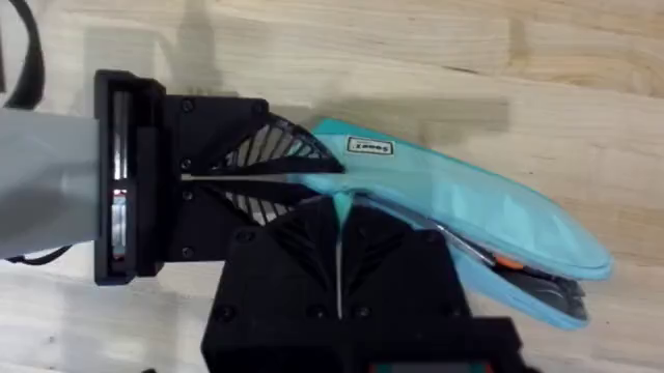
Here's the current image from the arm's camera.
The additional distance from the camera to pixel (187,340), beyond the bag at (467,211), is 11 cm.
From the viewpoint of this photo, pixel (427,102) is 31 cm away.
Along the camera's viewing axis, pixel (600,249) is 23 cm out.
